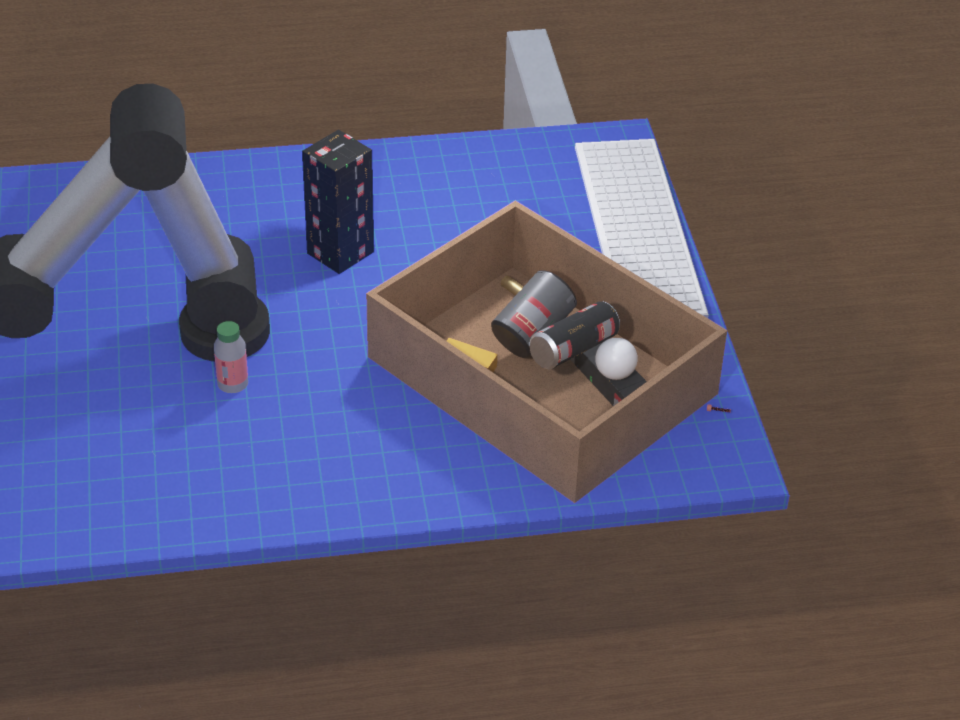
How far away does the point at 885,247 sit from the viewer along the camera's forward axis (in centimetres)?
443.3

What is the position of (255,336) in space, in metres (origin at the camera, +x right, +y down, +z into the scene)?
(-0.318, -0.033, 2.741)

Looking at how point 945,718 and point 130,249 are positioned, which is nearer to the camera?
point 130,249

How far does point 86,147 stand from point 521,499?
7.920 ft

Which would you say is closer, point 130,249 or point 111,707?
point 130,249

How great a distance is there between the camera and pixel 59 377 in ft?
8.91

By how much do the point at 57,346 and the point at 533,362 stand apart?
2.233 ft

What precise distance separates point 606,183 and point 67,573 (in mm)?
1079

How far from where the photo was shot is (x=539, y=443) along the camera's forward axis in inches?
100.43

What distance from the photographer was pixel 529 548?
3.73 meters

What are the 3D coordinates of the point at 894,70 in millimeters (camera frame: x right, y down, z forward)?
(1064, -743, 4963)

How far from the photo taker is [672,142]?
4713mm

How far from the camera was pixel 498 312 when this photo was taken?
9.299 feet

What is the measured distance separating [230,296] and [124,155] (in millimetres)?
279

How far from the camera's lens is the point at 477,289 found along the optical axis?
2868 millimetres

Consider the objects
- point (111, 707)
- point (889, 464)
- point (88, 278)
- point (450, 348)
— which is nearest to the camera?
point (450, 348)

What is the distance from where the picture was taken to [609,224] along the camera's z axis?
2.97 m
